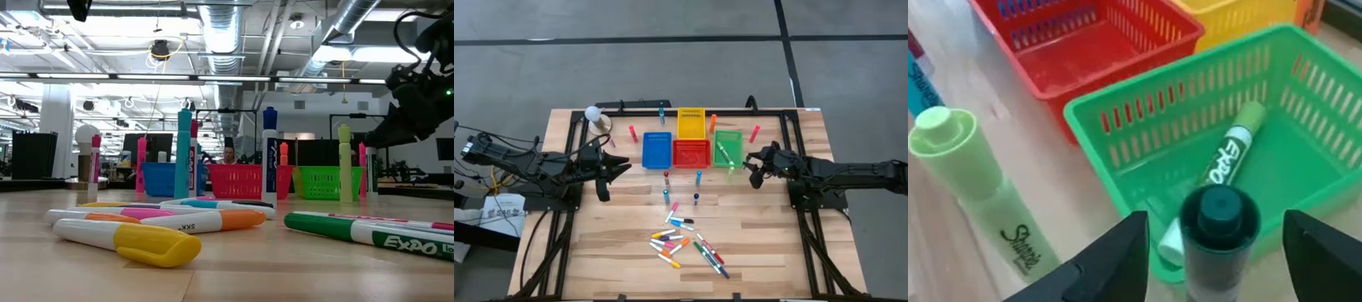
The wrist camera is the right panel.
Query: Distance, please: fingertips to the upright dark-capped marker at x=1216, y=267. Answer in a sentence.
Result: Distance from the claw tips to the upright dark-capped marker at x=1216, y=267 is estimated at 0.9 in.
